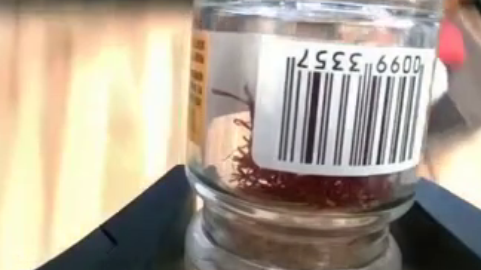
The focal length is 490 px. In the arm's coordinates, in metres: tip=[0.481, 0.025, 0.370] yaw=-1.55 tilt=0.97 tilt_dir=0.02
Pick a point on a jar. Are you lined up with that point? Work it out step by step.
Jar: pixel (316, 34)
Spot straight below the gripper: (293, 191)
Gap right in the image ≈ -0.001 m
Gap up in the image ≈ 0.000 m
Image right, in the arm's axes = (cos(yaw), sin(yaw)) = (cos(-1.55), sin(-1.55)) = (0.021, -1.000)
Image up, in the arm's axes = (-sin(yaw), cos(yaw)) = (1.000, 0.021)
Move = gap right × image right + gap up × image up = -0.001 × (0.021, -1.000) + 0.000 × (1.000, 0.021) = (0.000, 0.001) m
New position = tip + move = (0.481, 0.025) + (0.000, 0.001) = (0.481, 0.026) m
Distance to move = √(0.000² + 0.001²) = 0.001 m
Lined up (within 0.02 m)? 0.001 < 0.02, so yes
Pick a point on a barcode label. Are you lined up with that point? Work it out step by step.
Barcode label: pixel (343, 94)
Spot straight below the gripper: (293, 191)
Gap right in the image ≈ 0.003 m
Gap up in the image ≈ -0.007 m (measured parallel to the ground, though from here the point appears above the landing spot)
Image right, in the arm's axes = (cos(yaw), sin(yaw)) = (cos(-1.55), sin(-1.55)) = (0.021, -1.000)
Image up, in the arm's axes = (-sin(yaw), cos(yaw)) = (1.000, 0.021)
Move = gap right × image right + gap up × image up = 0.003 × (0.021, -1.000) + (-0.007) × (1.000, 0.021) = (-0.007, -0.003) m
New position = tip + move = (0.481, 0.025) + (-0.007, -0.003) = (0.474, 0.022) m
Distance to move = √((-0.007)² + (-0.003)²) = 0.008 m
Lined up (within 0.02 m)? 0.008 < 0.02, so yes
